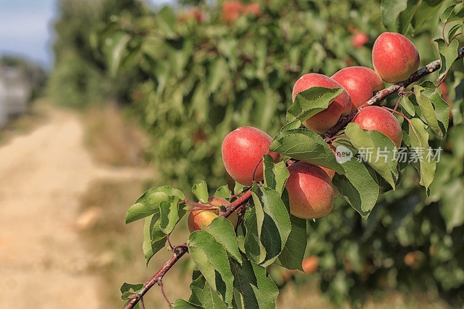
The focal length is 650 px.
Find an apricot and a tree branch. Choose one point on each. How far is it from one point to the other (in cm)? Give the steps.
Apricot: at (332, 108), depth ≈ 57.1 cm
Tree branch: at (182, 252), depth ≈ 53.6 cm
Offset across the image ≈ 17.6 cm
Depth offset = 57.1 - 53.6 = 3.5 cm
Total distance = √(offset across the image² + depth offset²) = √(17.6² + 3.5²) = 17.9 cm
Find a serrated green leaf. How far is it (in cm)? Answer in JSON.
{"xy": [293, 241], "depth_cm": 58.4}
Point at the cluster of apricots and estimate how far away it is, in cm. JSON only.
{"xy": [352, 98], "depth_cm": 60.3}
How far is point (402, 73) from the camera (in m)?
0.61
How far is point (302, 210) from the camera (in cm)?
56.0
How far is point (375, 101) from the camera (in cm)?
59.6
